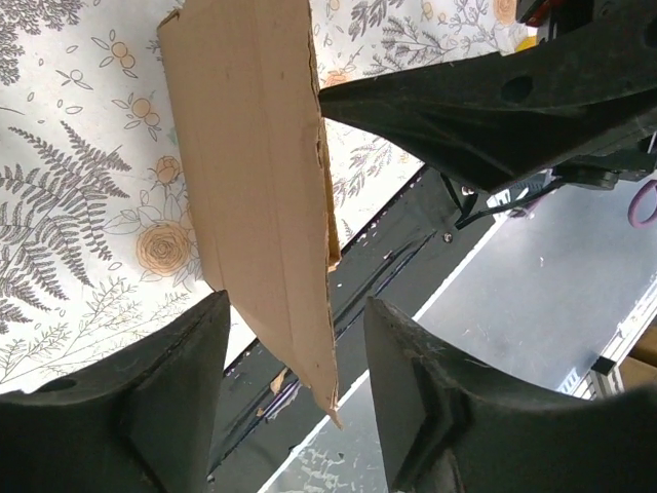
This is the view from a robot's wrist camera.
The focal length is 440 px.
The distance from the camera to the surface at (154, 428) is 7.5 centimeters.
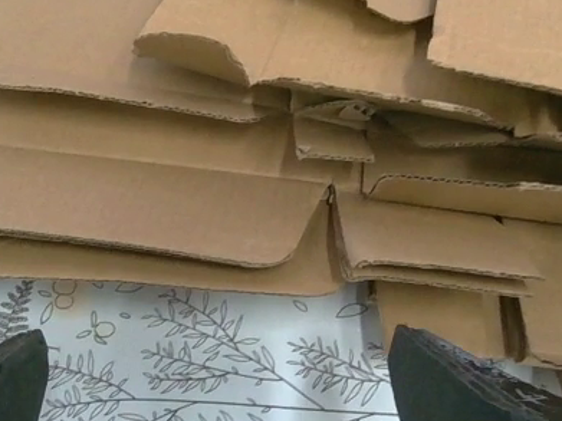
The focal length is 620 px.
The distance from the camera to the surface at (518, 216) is 21.2 centimeters.
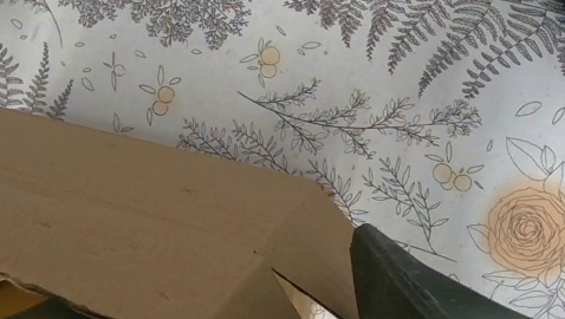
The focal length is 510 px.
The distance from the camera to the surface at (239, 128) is 27.1 centimeters.
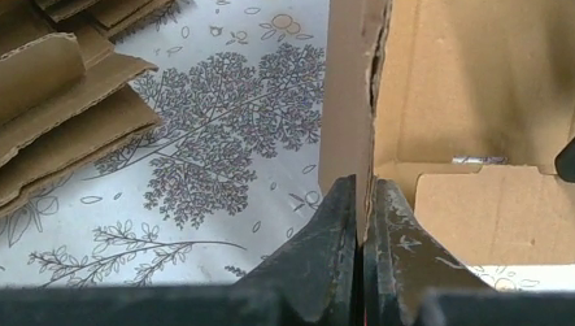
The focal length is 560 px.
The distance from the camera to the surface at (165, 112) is 28.9 centimeters.
